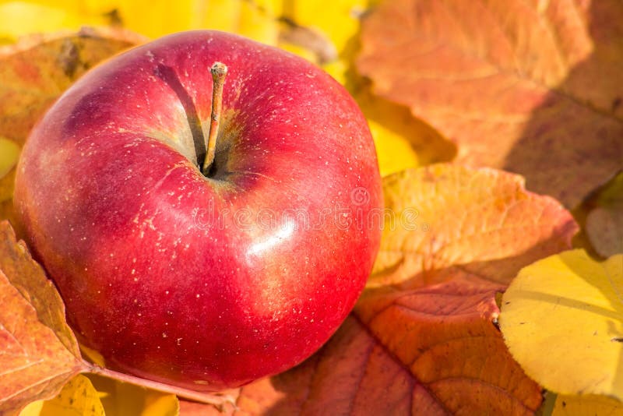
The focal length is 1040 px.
Operator: How wide must the gripper open to fit around the red apple?
Robot: 7.1cm
Operator: I'd like the real length of the leaf stem near <167, 388>, please.
Robot: 3.1cm
Operator: Which is at less depth: the autumn leaf near <465, 227> or the leaf stem near <167, 388>?
Robot: the leaf stem
